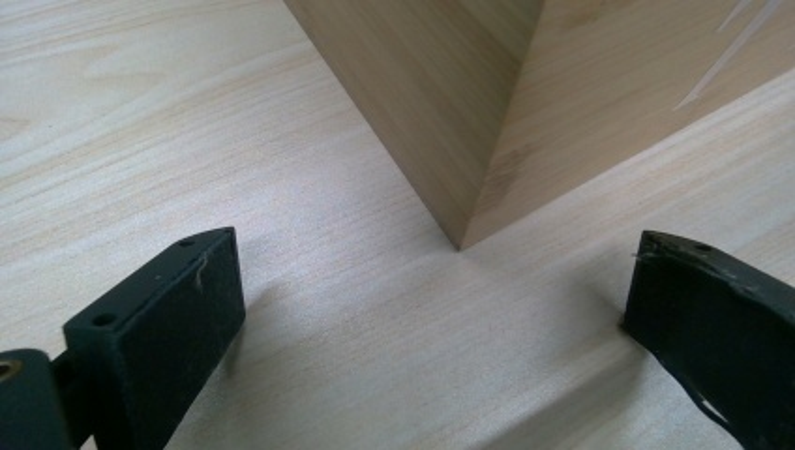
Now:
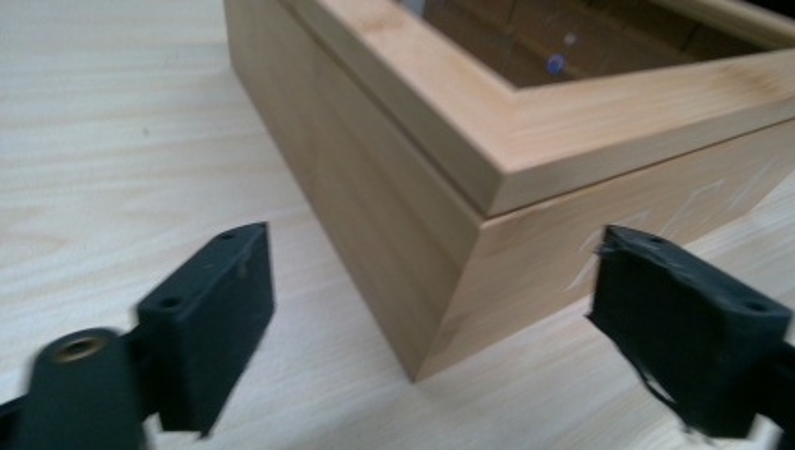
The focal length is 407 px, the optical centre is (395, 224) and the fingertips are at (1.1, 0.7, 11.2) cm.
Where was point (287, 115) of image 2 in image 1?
out of view
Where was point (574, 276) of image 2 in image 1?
[693, 85]
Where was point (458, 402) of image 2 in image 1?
[519, 269]
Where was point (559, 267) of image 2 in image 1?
[680, 62]
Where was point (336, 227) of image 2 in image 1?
[344, 62]
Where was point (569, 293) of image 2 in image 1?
[678, 113]
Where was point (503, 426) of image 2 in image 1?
[580, 294]
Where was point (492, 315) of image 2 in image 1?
[566, 152]
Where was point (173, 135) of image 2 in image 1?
out of view
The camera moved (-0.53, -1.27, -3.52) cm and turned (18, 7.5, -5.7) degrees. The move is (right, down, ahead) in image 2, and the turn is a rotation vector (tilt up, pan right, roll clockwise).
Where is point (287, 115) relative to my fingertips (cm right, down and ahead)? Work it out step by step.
Same point in image 1: out of view, so can't triangulate
Depth ≈ 18.1 cm
Right of the camera = (x − centre x) × depth / focal length = (287 − 395) × 18.1 / 407 = -4.8 cm
Down from the camera = (y − centre y) × depth / focal length = (115 − 224) × 18.1 / 407 = -4.8 cm
From the fingertips = (right, down, depth) − fingertips = (-4.8, -4.8, 18.1) − (1.1, 0.7, 11.2) = (-5.9, -5.5, 6.9) cm
Between the fingers? no
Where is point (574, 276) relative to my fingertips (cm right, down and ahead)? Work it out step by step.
Same point in image 1: (693, 85)
Lens distortion: small
With the camera's turn undone = (693, 85) rotated by (-18, -7.5, 5.7) degrees = (612, 247)
Shift in x = 612 − 574 = 38 px
Pixels from centre = 612 − 395 = 217 px
Depth = (focal length × move right − pixels from centre × move ahead) / shift = (407 × (-0.53) − 217 × (-3.52)) / 38 = (-215.71 − (-763.84)) / 38 = 548.13 / 38 = 14.4 cm
Right of the camera = (x − centre x) × depth / focal length = (574 − 395) × 14.4 / 407 = 6.3 cm
Down from the camera = (y − centre y) × depth / focal length = (276 − 224) × 14.4 / 407 = 1.8 cm
From the fingertips = (right, down, depth) − fingertips = (6.3, 1.8, 14.4) − (1.1, 0.7, 11.2) = (5.2, 1.1, 3.2) cm
Between the fingers? no
